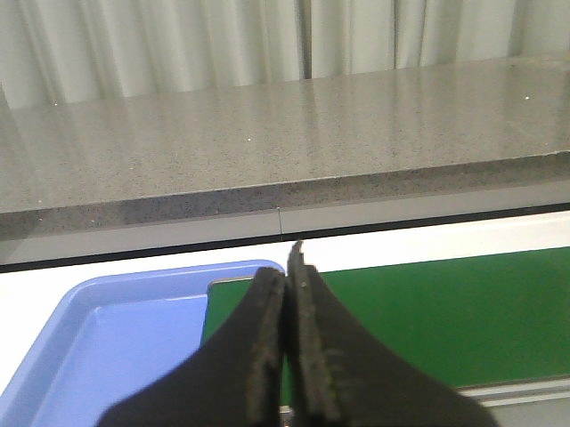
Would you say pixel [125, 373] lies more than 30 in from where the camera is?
no

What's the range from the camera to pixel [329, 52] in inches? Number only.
46

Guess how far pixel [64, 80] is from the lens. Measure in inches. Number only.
45

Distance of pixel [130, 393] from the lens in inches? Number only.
17

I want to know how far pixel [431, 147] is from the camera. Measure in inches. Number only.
26

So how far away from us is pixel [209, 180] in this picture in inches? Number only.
24

